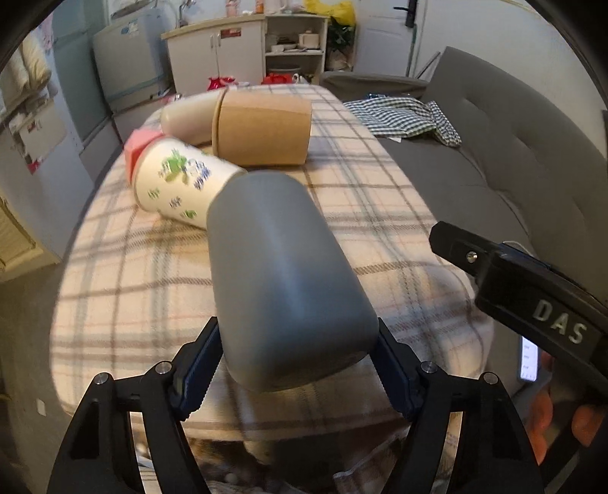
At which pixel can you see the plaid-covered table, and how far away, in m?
[133, 289], 0.156 m

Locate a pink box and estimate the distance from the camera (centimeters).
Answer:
[137, 148], 16.8 centimeters

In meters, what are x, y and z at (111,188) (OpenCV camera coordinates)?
(-0.244, -0.095, 0.228)

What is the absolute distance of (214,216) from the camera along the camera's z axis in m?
0.122

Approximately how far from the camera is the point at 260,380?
0.251 ft

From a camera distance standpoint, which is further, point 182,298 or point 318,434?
point 182,298

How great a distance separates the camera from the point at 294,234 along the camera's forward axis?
3.81 inches

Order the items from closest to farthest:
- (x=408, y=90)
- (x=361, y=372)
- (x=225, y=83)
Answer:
1. (x=361, y=372)
2. (x=408, y=90)
3. (x=225, y=83)

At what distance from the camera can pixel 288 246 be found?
92mm

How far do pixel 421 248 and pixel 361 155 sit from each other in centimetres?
14.2

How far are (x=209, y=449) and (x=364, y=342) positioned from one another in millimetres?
120

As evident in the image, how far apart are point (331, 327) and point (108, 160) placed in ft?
6.463

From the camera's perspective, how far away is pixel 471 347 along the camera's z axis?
0.447 ft

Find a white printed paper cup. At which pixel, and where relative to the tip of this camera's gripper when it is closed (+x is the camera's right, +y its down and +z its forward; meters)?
(179, 179), offset (-0.083, -0.093, 0.016)

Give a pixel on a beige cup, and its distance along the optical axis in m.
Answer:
[190, 118], 0.221 m

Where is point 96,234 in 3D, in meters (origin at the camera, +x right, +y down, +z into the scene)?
(-0.217, -0.028, 0.186)

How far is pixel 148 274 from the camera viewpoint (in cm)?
16.4

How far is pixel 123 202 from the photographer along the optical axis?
0.692 ft

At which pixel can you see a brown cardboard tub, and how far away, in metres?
(262, 129), 0.184 metres

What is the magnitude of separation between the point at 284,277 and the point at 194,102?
26.5 cm

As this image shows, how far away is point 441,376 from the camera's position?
0.204 feet

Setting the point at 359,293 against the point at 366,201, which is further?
the point at 366,201

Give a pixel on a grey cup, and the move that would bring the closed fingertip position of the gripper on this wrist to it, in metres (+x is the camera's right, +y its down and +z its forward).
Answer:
(281,277), offset (-0.005, -0.028, -0.047)
